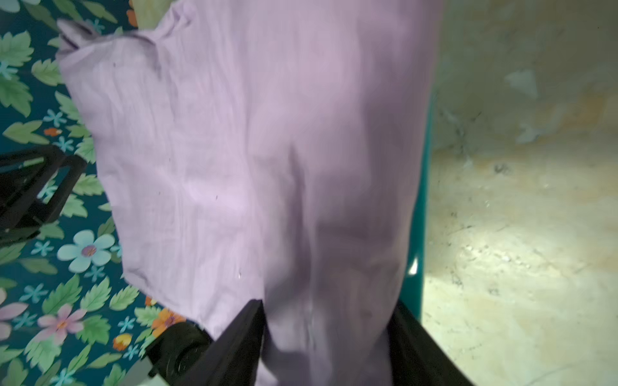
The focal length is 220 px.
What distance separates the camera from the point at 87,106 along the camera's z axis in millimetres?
184

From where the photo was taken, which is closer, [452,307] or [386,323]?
[386,323]

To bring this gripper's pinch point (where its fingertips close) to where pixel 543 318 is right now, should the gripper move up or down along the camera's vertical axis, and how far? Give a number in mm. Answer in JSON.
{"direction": "down", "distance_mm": 30}

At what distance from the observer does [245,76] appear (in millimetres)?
76

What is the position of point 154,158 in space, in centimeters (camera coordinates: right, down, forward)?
(-11.4, -2.2, 15.7)

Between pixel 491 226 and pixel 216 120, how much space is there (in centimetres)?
18.9

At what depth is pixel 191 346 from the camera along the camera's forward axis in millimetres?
358

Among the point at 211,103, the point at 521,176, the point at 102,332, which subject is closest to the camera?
the point at 211,103

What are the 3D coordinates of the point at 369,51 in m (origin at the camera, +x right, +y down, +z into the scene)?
(0.015, -0.034, 0.057)

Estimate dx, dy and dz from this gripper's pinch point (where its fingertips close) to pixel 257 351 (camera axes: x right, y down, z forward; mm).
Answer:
(-27, 10, -6)

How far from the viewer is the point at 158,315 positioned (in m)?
0.62

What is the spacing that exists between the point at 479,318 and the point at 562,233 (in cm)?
8.4

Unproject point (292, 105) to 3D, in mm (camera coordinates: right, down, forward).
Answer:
(-6, -25, 67)

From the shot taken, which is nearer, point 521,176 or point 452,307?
point 521,176

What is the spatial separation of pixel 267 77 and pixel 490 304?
213mm

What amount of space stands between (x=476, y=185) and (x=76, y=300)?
2.557ft

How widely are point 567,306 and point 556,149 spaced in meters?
0.10

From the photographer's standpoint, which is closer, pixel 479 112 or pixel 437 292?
pixel 479 112

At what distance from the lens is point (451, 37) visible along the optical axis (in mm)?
143

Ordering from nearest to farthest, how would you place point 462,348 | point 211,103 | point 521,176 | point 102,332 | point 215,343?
point 215,343 < point 211,103 < point 521,176 < point 462,348 < point 102,332

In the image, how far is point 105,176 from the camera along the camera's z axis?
22.4cm

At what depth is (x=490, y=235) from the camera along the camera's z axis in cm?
15.5

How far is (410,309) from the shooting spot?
87 millimetres

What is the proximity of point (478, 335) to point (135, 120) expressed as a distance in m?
0.30

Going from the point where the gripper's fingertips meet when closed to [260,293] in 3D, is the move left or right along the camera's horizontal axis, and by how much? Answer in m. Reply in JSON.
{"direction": "left", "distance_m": 0.034}

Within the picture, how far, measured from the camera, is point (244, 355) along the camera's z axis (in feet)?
0.24

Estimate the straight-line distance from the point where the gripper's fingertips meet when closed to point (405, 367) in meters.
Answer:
0.03
